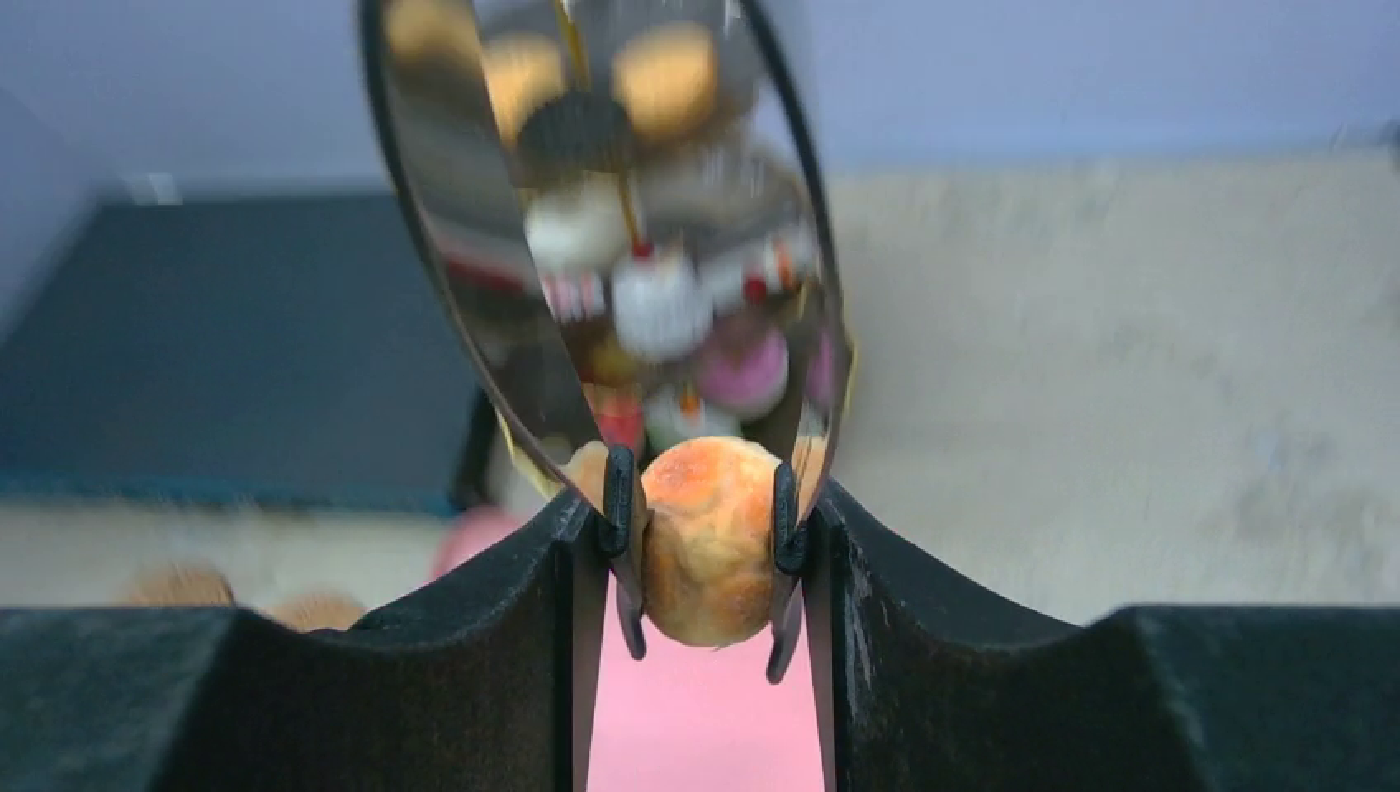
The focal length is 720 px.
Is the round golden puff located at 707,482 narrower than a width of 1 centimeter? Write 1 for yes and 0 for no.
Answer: 0
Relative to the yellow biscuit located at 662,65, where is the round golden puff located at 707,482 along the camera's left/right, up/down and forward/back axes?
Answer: 2.1 centimeters to the right, 16.3 centimeters down and 18.5 centimeters back
